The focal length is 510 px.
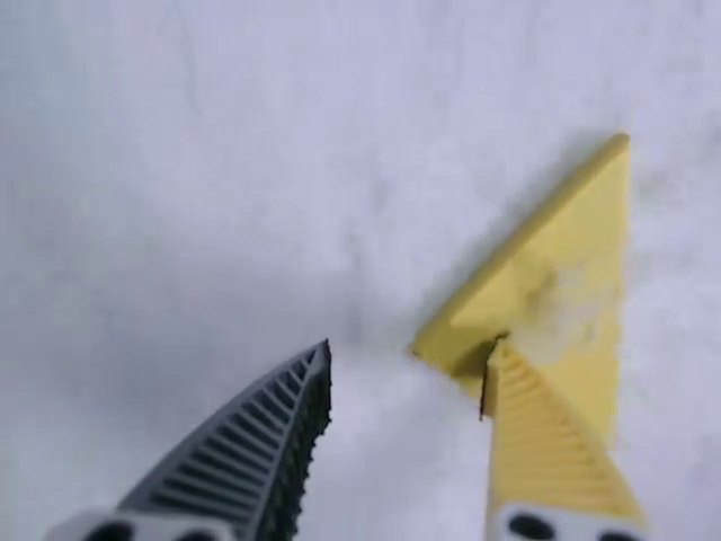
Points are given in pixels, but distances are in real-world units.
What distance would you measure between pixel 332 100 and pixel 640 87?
6.7 centimetres

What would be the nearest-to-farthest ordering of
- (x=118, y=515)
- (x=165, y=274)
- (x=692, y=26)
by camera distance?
(x=118, y=515) → (x=692, y=26) → (x=165, y=274)

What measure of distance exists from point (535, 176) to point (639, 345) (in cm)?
5.2

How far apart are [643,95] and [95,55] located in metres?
0.120

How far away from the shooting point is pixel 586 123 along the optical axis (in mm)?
113

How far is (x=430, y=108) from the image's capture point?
0.371 ft

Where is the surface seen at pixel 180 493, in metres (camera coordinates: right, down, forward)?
(-0.029, 0.036, 0.082)

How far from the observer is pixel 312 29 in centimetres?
10.9

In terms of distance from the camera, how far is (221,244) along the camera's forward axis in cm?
12.5

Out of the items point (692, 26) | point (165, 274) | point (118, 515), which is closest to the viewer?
point (118, 515)

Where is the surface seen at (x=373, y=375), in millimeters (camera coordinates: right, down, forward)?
(3, 28, 134)

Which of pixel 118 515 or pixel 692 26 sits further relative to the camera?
pixel 692 26

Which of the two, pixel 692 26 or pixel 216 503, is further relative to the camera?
pixel 692 26

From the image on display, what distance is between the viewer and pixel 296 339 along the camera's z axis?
132mm

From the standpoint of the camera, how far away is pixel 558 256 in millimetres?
119

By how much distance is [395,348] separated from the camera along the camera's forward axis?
132mm

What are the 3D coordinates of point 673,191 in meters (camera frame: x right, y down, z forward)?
(0.071, -0.018, 0.117)

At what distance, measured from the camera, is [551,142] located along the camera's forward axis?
0.114m

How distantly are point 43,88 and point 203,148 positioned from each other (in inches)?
1.49

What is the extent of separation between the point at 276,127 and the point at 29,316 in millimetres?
82

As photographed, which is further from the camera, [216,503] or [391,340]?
[391,340]

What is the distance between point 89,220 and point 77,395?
5.0 cm

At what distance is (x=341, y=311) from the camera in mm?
129
